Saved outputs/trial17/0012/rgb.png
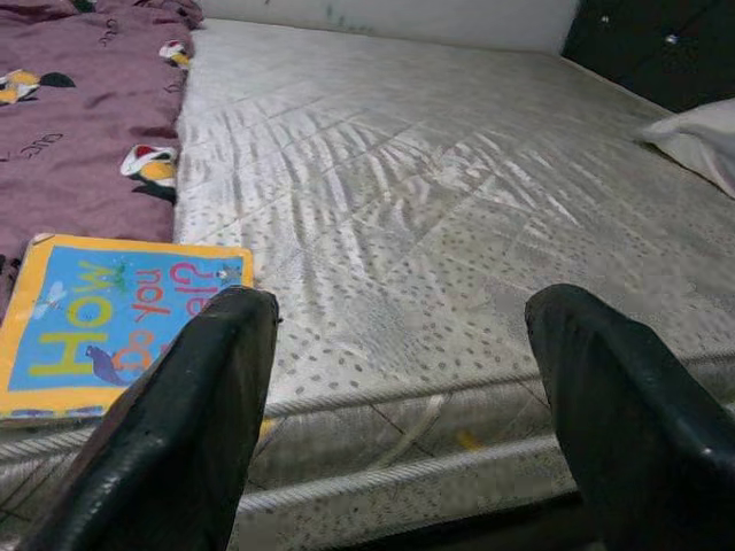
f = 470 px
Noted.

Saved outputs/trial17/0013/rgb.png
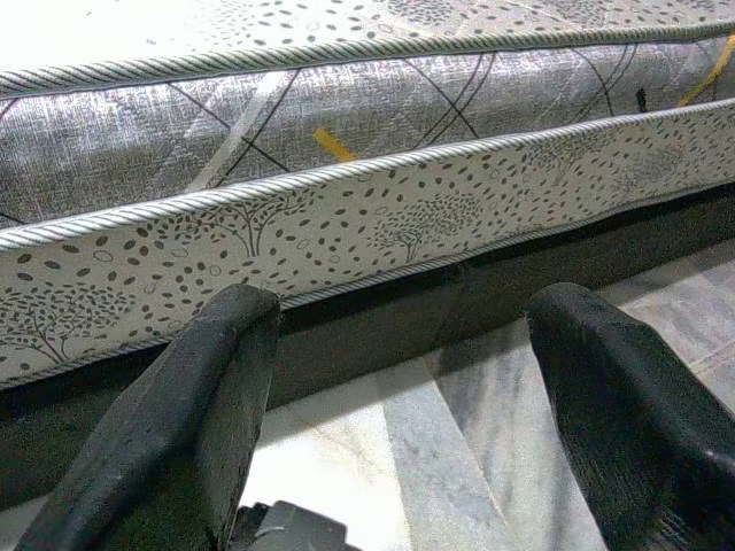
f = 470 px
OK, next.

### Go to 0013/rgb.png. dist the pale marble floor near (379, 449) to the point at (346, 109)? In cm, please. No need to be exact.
42

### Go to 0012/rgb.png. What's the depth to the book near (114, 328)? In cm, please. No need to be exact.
38

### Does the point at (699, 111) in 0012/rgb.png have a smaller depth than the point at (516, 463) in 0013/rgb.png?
No.

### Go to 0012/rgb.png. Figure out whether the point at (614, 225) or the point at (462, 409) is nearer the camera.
point at (462, 409)

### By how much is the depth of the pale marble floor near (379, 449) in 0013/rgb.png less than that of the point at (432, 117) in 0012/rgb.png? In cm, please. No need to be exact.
38

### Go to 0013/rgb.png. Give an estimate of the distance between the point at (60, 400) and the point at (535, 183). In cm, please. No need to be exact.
42

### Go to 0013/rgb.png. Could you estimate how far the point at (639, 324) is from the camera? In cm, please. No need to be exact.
8

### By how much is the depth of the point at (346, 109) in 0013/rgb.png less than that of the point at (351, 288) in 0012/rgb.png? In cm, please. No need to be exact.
21

